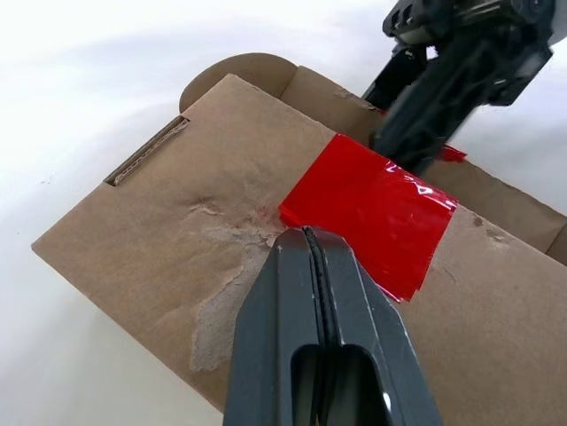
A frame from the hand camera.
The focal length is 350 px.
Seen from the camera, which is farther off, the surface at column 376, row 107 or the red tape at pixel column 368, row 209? surface at column 376, row 107
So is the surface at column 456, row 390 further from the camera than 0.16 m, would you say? no
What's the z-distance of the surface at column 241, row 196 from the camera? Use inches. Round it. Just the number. 5
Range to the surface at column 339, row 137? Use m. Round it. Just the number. 0.12
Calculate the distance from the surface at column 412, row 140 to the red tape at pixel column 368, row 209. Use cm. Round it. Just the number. 4
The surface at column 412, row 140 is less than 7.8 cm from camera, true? no
